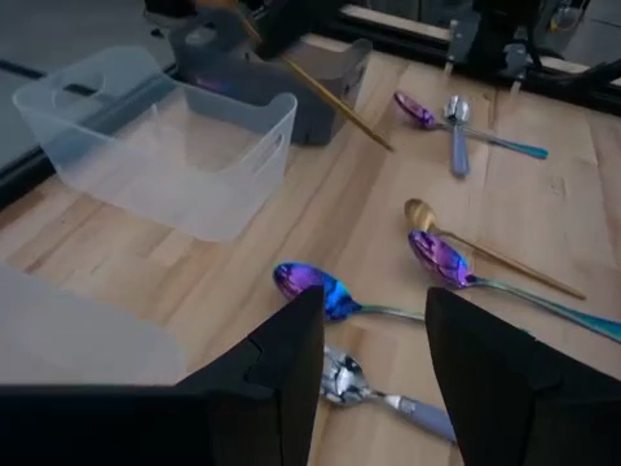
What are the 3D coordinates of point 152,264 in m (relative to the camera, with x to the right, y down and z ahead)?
(-0.123, 0.025, 0.337)

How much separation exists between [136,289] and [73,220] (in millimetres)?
95

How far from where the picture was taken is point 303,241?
1.208 ft

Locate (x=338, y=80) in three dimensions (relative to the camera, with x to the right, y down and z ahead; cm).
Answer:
(2.8, -14.8, 40.8)

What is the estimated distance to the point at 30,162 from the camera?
38.5 cm

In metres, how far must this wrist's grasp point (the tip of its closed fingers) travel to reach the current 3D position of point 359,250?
0.259

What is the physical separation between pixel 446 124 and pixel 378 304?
0.305 meters

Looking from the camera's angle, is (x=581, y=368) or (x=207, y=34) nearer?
(x=581, y=368)

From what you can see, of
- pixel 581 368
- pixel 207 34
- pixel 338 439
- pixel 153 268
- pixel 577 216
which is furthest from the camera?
pixel 207 34

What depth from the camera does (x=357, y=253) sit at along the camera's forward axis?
363 mm

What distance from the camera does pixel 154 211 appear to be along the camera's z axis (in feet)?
1.205

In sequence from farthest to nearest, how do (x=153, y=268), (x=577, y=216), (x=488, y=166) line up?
(x=488, y=166), (x=577, y=216), (x=153, y=268)

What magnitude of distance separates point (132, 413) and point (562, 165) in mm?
571

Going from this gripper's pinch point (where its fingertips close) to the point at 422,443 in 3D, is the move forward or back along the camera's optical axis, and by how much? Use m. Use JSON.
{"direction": "forward", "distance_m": 0.146}

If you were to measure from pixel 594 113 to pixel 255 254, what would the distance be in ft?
1.879

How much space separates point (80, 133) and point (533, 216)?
16.43 inches

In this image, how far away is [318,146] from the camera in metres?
0.470

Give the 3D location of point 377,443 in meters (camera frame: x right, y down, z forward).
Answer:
(0.041, 0.129, 0.253)

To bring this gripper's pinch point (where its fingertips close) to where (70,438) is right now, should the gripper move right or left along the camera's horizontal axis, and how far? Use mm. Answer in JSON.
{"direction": "left", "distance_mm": 39}

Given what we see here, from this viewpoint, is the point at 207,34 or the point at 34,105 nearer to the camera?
the point at 34,105

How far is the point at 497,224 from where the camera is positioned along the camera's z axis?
405 mm

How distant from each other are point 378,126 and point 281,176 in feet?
0.545

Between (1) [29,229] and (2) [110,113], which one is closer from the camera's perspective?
(1) [29,229]

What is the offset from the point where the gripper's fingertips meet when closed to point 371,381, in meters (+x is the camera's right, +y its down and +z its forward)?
(0.023, 0.081, 0.173)

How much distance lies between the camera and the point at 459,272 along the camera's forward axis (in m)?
0.335

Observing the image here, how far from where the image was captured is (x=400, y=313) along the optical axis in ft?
1.048

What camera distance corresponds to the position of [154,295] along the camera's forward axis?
12.46 inches
